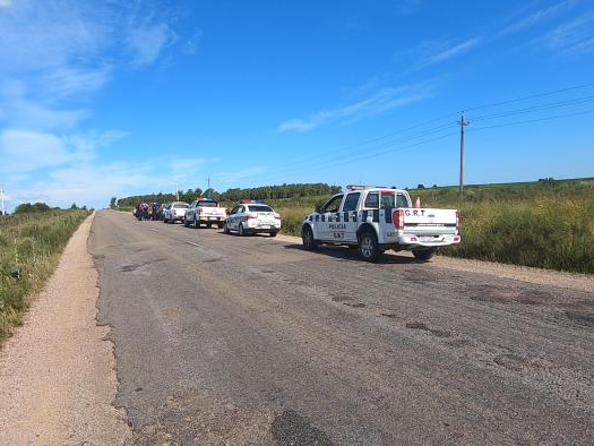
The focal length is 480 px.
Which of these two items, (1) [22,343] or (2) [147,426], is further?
(1) [22,343]

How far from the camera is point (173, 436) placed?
3.50 metres

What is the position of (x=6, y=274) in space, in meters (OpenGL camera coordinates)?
(-6.33, -1.12, -10.32)

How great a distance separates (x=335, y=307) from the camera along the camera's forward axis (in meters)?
7.17

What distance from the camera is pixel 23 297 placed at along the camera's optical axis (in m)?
8.68

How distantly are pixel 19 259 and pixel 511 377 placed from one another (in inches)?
508

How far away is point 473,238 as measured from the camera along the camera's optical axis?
13147 millimetres

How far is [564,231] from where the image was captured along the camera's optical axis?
1132 cm

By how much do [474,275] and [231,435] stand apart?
287 inches

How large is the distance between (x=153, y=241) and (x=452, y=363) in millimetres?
17953

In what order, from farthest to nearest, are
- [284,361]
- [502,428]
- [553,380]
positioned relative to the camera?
[284,361]
[553,380]
[502,428]

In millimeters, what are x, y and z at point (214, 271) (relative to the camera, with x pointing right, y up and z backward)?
(-1934, -1126, -11228)

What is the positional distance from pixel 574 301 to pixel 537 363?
3.01 m

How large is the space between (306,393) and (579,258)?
849 centimetres

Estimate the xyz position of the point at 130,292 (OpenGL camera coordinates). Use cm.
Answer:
(-321, -134, -922)

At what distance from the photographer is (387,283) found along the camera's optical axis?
8936mm

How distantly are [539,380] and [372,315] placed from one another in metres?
2.64

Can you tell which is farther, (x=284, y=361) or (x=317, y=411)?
(x=284, y=361)

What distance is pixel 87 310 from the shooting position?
7873 mm

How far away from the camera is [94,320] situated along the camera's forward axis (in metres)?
7.13

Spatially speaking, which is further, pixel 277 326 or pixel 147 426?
pixel 277 326

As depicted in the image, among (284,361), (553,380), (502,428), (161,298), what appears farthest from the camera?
(161,298)

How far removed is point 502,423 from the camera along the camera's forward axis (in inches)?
136
